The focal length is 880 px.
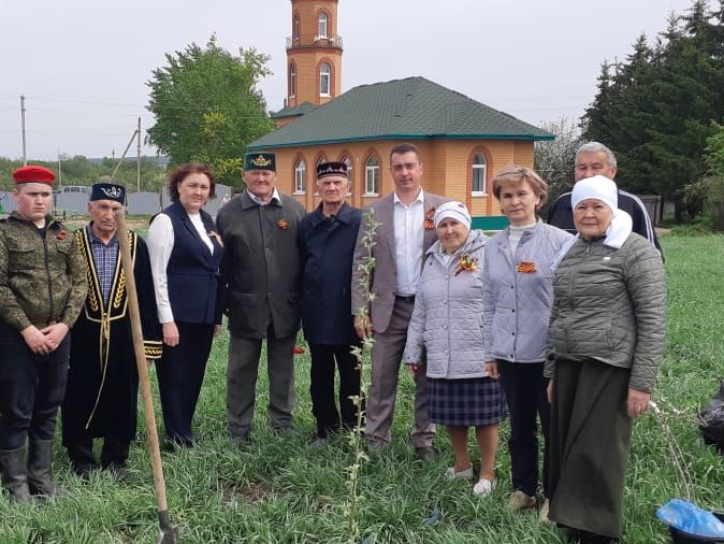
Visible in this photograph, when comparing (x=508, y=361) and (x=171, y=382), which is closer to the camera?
(x=508, y=361)

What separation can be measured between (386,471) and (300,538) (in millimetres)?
935

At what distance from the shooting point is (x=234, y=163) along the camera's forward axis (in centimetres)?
5365

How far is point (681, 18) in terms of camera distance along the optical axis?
140ft

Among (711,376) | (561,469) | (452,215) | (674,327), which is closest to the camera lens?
(561,469)

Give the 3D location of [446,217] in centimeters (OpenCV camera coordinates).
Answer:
(49, -32, 530)

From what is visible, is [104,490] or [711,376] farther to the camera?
[711,376]

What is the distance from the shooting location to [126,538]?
14.5 ft

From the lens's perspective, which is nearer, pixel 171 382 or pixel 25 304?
pixel 25 304

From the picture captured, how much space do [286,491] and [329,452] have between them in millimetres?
590

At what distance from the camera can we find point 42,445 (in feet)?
16.6

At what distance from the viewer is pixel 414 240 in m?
5.69

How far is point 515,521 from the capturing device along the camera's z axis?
4500 mm

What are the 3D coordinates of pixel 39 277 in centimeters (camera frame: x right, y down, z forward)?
(-182, 3, 484)

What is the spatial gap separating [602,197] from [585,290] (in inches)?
17.7

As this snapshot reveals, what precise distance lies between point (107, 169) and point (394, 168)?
60.8 m

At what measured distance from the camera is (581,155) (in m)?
5.13

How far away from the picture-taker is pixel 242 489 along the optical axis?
5188mm

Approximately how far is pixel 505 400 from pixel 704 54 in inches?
1531

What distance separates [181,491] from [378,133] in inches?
1460

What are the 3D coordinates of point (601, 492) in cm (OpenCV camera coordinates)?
(114, 106, 429)

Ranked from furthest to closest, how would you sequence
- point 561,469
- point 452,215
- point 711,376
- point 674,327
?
point 674,327 → point 711,376 → point 452,215 → point 561,469

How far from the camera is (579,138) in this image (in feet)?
165
